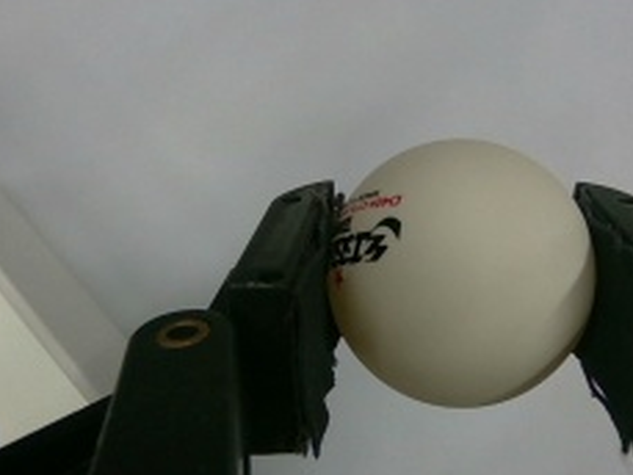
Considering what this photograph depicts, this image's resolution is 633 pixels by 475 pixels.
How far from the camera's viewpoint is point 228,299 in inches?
3.04

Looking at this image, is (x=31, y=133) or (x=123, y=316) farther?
(x=31, y=133)

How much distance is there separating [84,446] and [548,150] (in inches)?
8.94

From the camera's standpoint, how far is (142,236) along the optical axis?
0.828ft

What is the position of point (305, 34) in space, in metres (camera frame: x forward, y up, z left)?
(0.278, 0.094, 0.005)

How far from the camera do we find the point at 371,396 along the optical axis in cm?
22.5

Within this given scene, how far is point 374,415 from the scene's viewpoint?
8.76 inches

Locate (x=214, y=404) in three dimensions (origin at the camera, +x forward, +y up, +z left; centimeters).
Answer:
(6.2, -1.6, 1.0)

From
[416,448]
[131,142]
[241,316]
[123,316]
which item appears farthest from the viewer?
[131,142]

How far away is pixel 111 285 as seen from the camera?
24.6 cm

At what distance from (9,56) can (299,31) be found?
0.129 metres

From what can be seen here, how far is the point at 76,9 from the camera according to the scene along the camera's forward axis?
29.0cm

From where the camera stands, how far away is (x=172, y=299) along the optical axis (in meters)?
0.242

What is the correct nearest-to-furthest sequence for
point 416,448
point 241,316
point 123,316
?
point 241,316
point 416,448
point 123,316

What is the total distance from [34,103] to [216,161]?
0.085 metres

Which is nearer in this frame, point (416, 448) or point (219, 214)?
point (416, 448)

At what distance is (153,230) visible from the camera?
0.828ft

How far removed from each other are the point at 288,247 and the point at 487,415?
16.4 centimetres

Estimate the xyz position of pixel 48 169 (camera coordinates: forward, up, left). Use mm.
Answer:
(265, 29, 110)

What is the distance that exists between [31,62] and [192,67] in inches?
2.79

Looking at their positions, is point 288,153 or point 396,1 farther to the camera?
point 396,1

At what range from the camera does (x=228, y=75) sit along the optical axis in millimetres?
273

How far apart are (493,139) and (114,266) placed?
6.48 inches
